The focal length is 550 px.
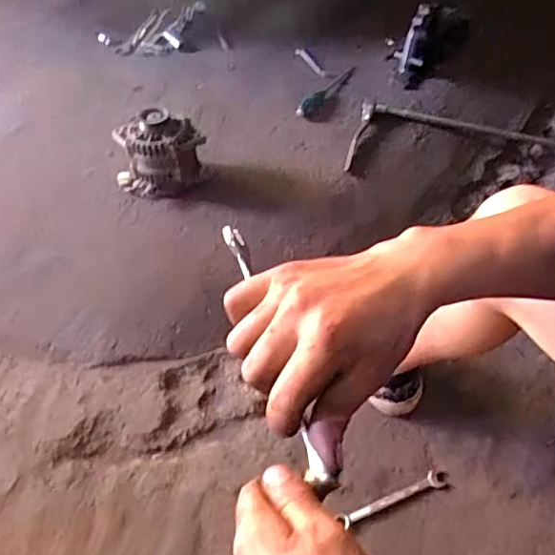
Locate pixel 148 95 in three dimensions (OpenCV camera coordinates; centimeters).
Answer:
(-31.8, -44.9, 135.2)

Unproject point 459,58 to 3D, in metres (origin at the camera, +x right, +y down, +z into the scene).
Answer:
(0.427, -0.515, 1.260)

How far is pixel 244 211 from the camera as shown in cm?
108.1

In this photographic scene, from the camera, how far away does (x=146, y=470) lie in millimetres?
838

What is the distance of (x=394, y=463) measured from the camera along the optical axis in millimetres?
802

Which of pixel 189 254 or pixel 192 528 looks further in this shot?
pixel 189 254

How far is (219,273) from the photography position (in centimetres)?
101.3

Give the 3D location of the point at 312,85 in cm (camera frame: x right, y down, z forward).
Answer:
(8.2, -45.5, 128.0)

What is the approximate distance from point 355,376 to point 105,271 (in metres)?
0.790

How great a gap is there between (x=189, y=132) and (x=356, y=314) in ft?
2.622

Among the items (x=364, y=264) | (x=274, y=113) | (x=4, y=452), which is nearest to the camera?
(x=364, y=264)

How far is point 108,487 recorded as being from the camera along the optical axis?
32.51 inches

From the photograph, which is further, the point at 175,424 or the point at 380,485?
the point at 175,424

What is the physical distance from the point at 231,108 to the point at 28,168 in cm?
45.7

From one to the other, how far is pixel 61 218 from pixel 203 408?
50.9 cm

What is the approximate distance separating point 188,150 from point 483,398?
2.164 ft

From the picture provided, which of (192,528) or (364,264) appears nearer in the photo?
(364,264)

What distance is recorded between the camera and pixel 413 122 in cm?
114.9

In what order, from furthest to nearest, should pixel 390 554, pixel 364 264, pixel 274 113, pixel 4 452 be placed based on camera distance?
pixel 274 113
pixel 4 452
pixel 390 554
pixel 364 264

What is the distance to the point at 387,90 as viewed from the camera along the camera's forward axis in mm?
1193

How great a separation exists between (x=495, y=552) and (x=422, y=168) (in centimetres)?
71.1

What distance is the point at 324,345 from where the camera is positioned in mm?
291

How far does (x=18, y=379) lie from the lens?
0.946m
